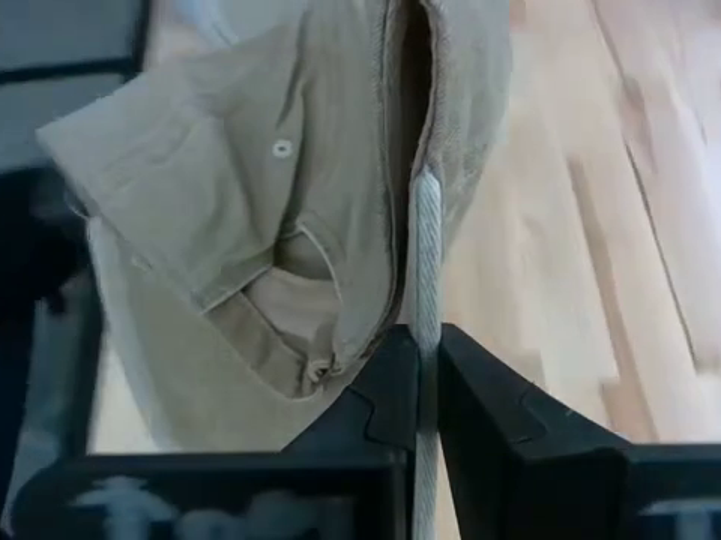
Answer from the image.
Between the surface at [634, 182] and the surface at [203, 431], the distance is 310 millimetres.
The camera sees the surface at [203, 431] at a depth of 188 millimetres.
The surface at [190, 401] and the surface at [561, 77] are 345 millimetres apart.
From the viewpoint, the surface at [78, 288] is farther than the surface at [190, 401] by approximately 155 millimetres.
A straight line from the surface at [539, 189] to the surface at [494, 248] would be 55 millimetres long.
The surface at [494, 248] is at a depth of 322 millimetres.
